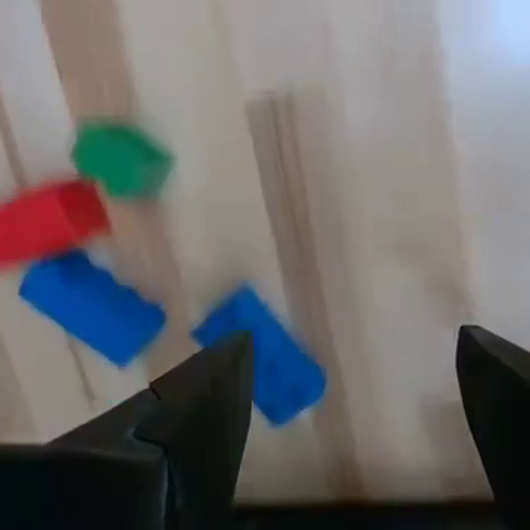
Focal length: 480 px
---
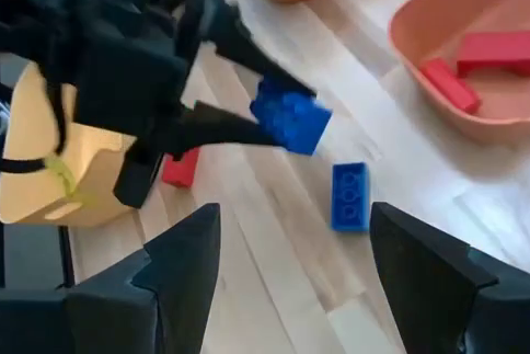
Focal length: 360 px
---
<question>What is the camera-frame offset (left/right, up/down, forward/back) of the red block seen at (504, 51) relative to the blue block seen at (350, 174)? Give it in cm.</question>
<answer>Right: 12.4 cm, up: 10.9 cm, back: 4.1 cm.</answer>
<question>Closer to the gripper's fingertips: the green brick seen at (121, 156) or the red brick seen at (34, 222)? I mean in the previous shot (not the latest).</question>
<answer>The green brick.</answer>
